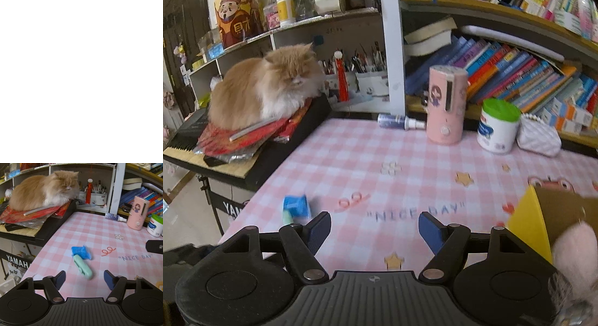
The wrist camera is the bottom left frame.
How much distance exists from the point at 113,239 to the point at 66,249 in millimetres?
175

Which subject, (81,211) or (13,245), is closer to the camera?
(81,211)

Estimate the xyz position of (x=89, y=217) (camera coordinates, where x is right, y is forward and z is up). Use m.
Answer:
(0.043, 0.473, 0.144)

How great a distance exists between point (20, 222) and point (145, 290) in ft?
1.272

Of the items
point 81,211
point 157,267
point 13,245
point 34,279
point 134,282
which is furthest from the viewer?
point 13,245

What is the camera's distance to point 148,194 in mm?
403

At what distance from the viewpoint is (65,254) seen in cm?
26.7

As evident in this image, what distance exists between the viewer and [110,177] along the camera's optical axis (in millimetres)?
548

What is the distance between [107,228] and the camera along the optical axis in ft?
1.286

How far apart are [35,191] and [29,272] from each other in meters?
0.370

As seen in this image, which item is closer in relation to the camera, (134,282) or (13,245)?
(134,282)

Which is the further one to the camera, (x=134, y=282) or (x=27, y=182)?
(x=27, y=182)

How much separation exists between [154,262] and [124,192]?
428mm

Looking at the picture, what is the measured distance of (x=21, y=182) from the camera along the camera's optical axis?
56.9 centimetres

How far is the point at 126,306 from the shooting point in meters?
0.046

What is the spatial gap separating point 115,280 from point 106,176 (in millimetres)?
735

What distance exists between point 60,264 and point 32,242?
171 mm

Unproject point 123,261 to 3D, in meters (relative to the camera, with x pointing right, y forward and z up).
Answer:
(0.123, 0.254, -0.050)

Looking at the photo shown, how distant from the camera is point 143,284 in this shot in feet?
0.240

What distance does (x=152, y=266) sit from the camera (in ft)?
0.789

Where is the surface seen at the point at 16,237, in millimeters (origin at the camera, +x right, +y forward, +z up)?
(-281, 337, 33)

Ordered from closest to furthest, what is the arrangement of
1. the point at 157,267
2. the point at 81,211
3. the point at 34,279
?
1. the point at 34,279
2. the point at 157,267
3. the point at 81,211

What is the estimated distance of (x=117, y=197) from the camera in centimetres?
41.4
